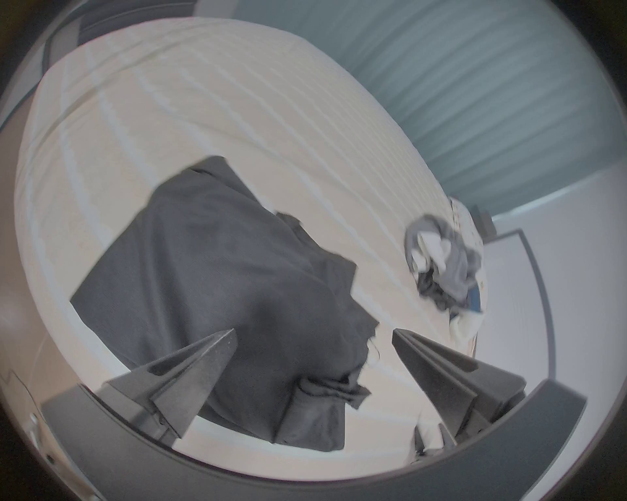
Operator: Compare pixel (174,146) with pixel (391,283): which one is closer to the camera?
Robot: pixel (174,146)
Operator: From the viewpoint of this shot, is pixel (229,163) under 10 in away? Answer yes or no.
Robot: yes
Operator: Which object has the greater depth, pixel (159,248) or pixel (446,216)?
Robot: pixel (446,216)
Operator: the depth at pixel (182,213) in inches?
Robot: 5.0 in
Operator: From the camera, how far is pixel (311,232) in inches?
Robot: 8.5 in
